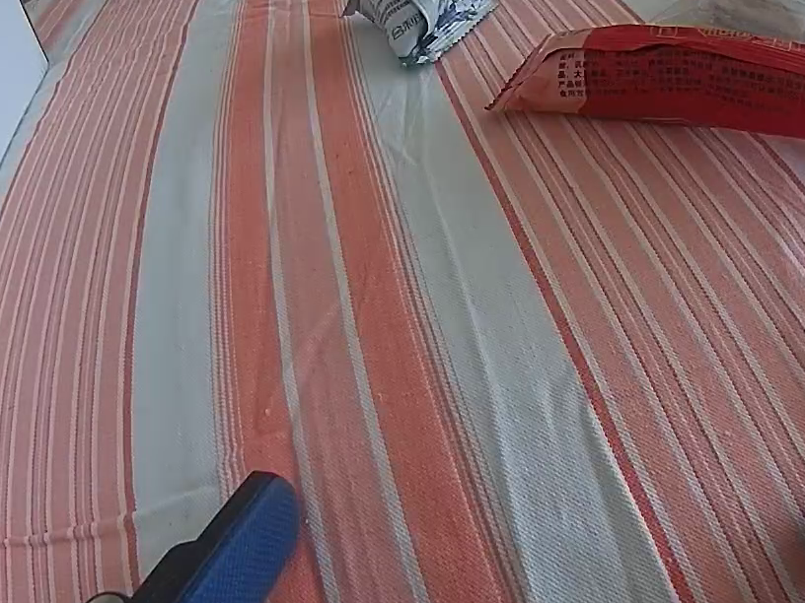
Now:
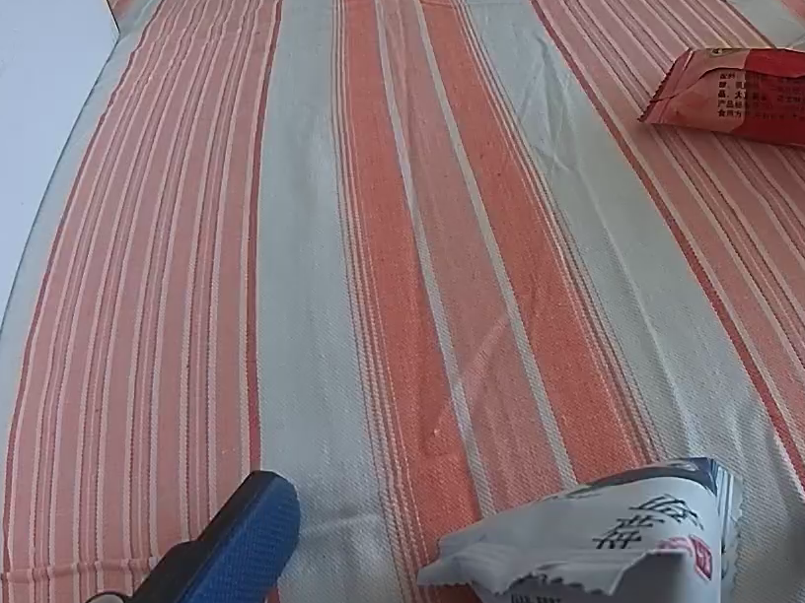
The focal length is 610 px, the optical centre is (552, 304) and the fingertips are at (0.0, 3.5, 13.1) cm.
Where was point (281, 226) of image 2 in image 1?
[162, 234]
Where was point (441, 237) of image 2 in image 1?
[291, 235]
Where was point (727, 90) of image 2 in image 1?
[566, 70]
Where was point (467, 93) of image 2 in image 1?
[335, 97]
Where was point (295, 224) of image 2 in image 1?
[172, 231]
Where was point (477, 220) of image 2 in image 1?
[325, 216]
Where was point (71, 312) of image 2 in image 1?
out of view
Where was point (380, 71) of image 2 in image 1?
[262, 84]
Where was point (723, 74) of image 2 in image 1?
[563, 55]
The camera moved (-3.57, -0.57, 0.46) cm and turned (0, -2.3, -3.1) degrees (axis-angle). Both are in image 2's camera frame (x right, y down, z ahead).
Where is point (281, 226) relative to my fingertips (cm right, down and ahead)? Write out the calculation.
Same point in image 1: (162, 234)
Lens distortion: too large to triangulate
Depth: about 15.8 cm
Right of the camera: about -7.6 cm
Down from the camera: about -2.2 cm
Offset = (right, down, depth) - fingertips = (-7.6, -2.2, 15.8) - (0.0, 3.5, 13.1) = (-7.6, -5.7, 2.7) cm
Between the fingers? no
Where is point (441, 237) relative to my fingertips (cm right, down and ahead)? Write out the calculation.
Same point in image 1: (291, 235)
Lens distortion: too large to triangulate
Depth: about 15.5 cm
Right of the camera = (x - centre x) * depth / focal length = (441 - 552) * 15.5 / 610 = -2.8 cm
Down from the camera = (y - centre y) * depth / focal length = (237 - 304) * 15.5 / 610 = -1.7 cm
Offset = (right, down, depth) - fingertips = (-2.8, -1.7, 15.5) - (0.0, 3.5, 13.1) = (-2.8, -5.2, 2.4) cm
Between the fingers? no
